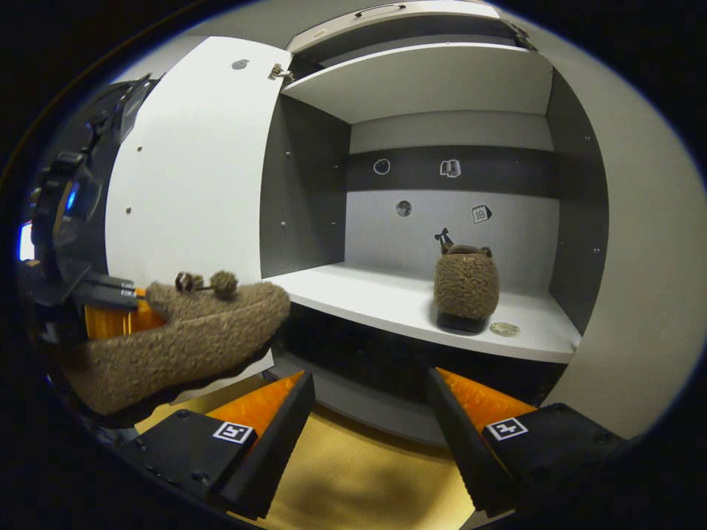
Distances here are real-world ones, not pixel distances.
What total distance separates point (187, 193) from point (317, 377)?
41.8cm

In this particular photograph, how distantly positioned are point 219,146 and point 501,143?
52.9 cm

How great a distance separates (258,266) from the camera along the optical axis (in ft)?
1.273

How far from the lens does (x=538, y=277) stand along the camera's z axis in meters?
0.358

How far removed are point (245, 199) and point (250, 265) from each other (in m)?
0.126

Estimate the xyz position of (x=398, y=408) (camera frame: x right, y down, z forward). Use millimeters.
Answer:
(67, 262, 305)

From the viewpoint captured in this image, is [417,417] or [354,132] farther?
[354,132]

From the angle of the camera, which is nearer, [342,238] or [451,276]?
[451,276]

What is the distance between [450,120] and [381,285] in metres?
0.447

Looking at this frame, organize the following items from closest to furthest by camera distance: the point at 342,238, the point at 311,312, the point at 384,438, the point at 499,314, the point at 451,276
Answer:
the point at 451,276 → the point at 499,314 → the point at 384,438 → the point at 311,312 → the point at 342,238

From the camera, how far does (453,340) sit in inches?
8.43

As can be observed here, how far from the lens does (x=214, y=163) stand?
28.8 cm

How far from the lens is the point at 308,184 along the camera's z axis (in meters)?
0.471

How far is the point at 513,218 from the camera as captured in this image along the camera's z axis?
1.226 feet

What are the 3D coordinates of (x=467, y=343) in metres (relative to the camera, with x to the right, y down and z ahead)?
(0.115, 0.091, 0.206)

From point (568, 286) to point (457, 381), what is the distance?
28.6 cm

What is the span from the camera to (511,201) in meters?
0.369

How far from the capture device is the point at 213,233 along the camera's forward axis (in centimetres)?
31.3

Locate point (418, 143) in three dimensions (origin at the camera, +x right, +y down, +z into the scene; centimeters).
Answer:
(14.3, -31.6, 45.5)

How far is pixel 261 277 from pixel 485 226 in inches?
17.61

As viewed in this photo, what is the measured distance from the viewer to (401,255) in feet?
1.726

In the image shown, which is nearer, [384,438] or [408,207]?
[384,438]

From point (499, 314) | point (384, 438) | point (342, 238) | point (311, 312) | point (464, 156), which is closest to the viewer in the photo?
point (499, 314)
